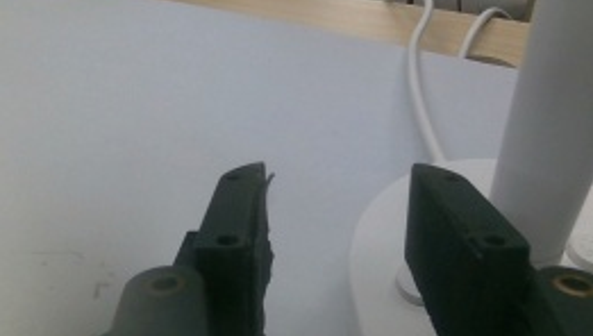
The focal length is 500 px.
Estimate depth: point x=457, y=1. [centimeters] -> 132.0 cm
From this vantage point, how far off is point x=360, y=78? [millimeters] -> 291 mm
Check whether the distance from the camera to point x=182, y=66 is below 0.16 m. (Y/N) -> N
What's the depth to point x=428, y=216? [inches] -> 3.6 in
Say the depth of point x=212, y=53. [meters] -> 0.329 m
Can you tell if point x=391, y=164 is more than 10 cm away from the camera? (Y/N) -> Y
